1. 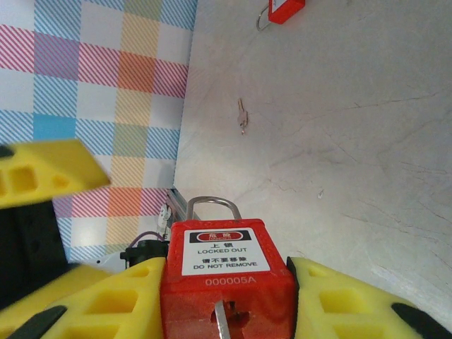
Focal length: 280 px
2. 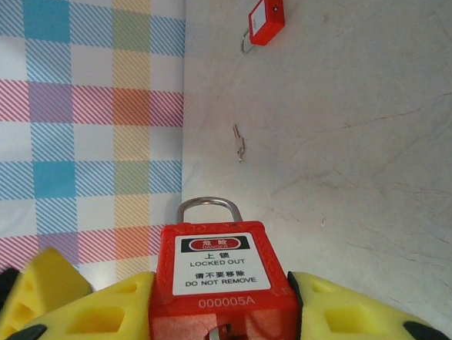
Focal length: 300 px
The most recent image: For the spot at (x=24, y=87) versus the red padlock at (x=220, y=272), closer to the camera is the red padlock at (x=220, y=272).
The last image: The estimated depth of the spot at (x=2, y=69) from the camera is 0.617 m.
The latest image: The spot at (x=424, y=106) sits 0.197 m from the camera.
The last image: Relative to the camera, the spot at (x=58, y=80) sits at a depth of 0.660 m.
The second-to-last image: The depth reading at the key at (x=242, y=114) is 0.437 m.
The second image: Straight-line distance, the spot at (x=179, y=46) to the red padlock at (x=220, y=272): 0.755 m.
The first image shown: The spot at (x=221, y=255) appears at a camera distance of 0.090 m.
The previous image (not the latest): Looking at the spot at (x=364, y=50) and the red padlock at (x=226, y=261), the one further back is the spot at (x=364, y=50).
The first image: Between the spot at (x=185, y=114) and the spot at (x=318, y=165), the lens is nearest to the spot at (x=318, y=165).
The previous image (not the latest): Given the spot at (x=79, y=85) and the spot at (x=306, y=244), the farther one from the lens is the spot at (x=79, y=85).
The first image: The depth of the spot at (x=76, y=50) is 0.628 m.
